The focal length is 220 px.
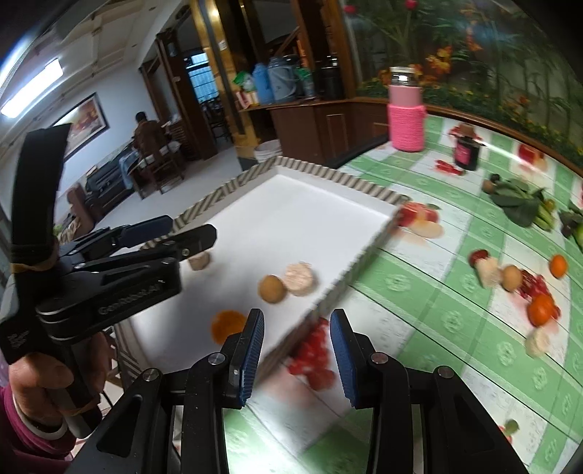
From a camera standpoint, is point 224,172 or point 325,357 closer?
point 325,357

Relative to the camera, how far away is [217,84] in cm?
161.1

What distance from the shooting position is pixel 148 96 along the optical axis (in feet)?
9.619

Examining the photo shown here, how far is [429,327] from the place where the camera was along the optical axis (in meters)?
0.161

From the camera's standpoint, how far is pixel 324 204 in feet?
0.961

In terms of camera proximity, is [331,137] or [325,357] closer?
[325,357]

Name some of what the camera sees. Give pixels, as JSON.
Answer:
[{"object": "lit ceiling lamp", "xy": [30, 89]}]

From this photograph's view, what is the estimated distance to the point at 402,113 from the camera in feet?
1.093

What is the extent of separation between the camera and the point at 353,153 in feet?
1.303

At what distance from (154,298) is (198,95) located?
4.799 m

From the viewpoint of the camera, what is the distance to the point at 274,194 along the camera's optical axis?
32.5 centimetres

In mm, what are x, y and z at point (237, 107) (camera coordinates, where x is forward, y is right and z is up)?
(1616, -499, 1349)

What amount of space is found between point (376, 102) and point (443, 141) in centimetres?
84.3

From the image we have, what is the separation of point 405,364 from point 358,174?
308 mm

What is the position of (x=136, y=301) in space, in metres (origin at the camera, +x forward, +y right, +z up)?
(0.086, -0.074, -0.020)

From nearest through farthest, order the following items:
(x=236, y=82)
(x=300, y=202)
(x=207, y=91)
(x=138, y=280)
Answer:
(x=138, y=280) → (x=300, y=202) → (x=236, y=82) → (x=207, y=91)

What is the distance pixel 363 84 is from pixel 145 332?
1.542 m

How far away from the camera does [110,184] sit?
2995 millimetres
